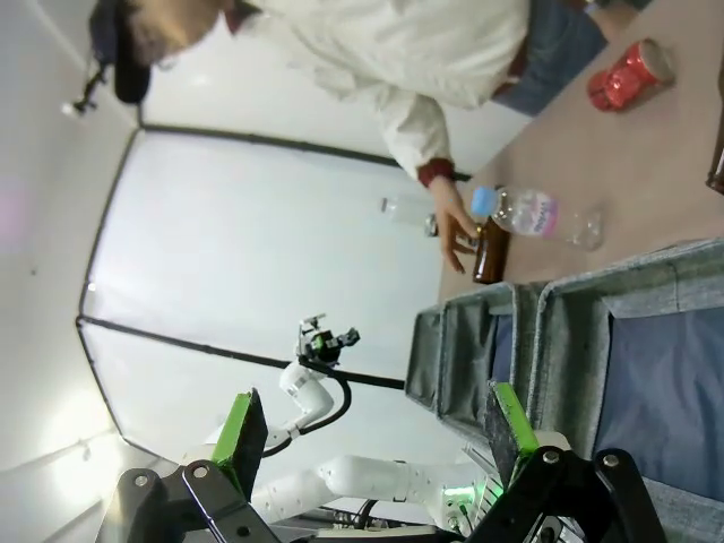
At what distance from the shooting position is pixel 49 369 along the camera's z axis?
5.129 feet

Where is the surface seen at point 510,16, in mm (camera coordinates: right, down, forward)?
(233, -412, 526)

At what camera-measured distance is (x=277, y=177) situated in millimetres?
1633

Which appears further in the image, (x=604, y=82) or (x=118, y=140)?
(x=118, y=140)

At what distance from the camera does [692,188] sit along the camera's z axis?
29.5 cm

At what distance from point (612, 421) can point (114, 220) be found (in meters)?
1.790

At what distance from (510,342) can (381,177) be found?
119.0cm

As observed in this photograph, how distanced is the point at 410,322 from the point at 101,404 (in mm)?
1811

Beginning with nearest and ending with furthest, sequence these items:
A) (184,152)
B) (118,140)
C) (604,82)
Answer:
(604,82) < (184,152) < (118,140)

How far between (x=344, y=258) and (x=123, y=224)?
94.3cm

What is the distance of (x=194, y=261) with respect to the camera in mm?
1531

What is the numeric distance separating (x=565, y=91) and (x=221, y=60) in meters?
1.230

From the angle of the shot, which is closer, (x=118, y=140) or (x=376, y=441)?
(x=376, y=441)

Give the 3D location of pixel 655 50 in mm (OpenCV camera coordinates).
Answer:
(312, -244, 310)

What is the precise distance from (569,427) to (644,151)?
1.052 feet

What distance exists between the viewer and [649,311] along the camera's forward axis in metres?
0.330

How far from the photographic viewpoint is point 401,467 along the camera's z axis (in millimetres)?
950

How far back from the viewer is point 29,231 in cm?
140.6

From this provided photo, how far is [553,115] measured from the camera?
611 mm

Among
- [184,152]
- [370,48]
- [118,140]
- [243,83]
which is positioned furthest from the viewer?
[118,140]

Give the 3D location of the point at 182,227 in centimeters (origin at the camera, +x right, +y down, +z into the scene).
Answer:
(-72.4, -20.8, 154.8)

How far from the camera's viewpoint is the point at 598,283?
0.356m

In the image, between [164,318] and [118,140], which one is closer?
[164,318]
